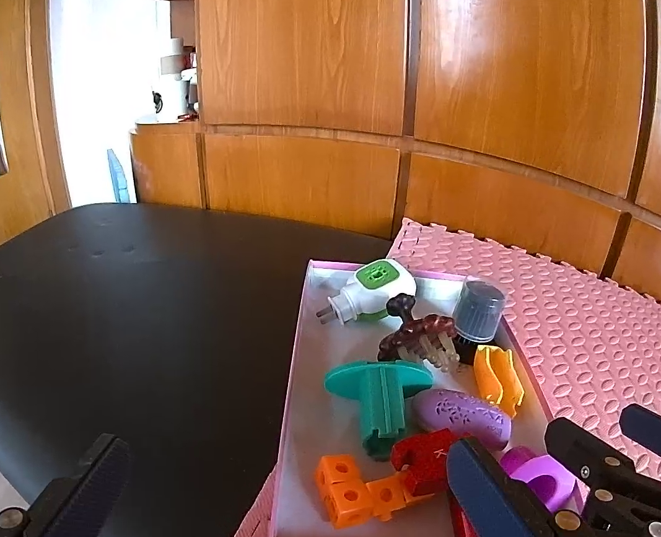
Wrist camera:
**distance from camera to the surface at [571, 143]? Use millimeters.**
Around 473 millimeters.

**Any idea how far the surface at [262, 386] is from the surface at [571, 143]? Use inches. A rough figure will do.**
Straight line: 21 inches.

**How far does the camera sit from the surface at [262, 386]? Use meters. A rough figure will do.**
The depth is 0.30 meters.

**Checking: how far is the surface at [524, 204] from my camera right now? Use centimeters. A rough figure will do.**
That's 54 centimeters.

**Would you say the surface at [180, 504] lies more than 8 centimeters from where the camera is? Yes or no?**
Yes

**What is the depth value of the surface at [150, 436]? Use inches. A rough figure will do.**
I'd estimate 10 inches.

